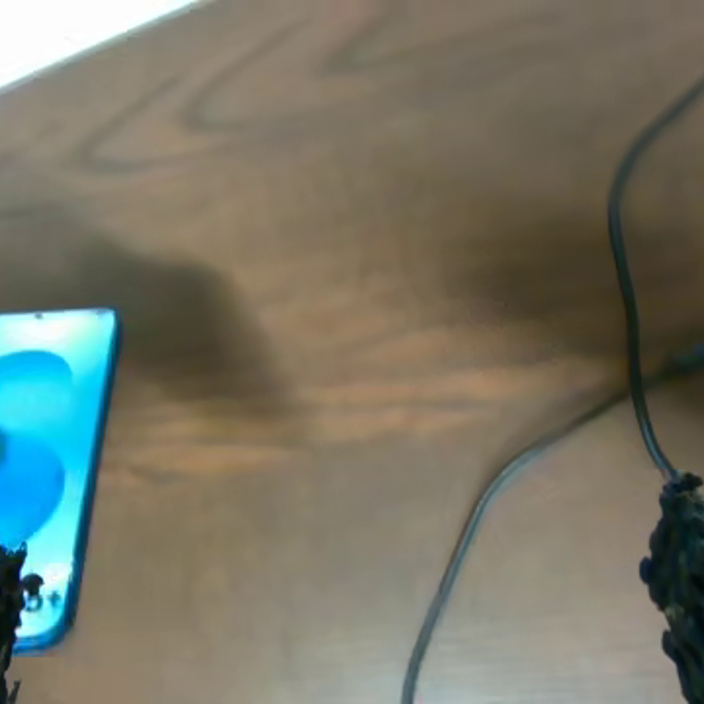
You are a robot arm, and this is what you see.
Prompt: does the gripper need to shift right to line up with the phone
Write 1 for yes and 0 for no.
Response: 0

